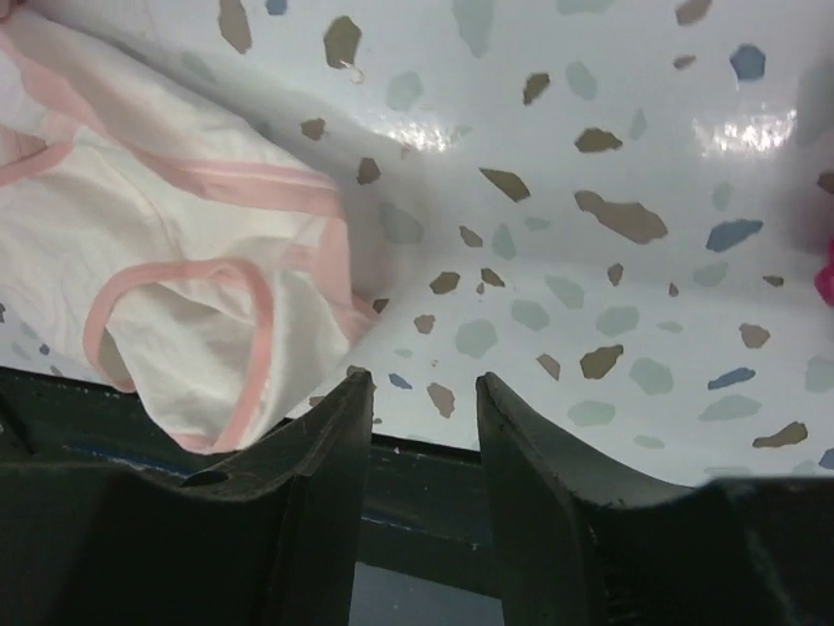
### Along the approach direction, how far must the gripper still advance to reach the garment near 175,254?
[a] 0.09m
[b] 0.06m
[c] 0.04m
a

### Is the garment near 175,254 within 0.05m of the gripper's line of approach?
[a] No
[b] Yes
a

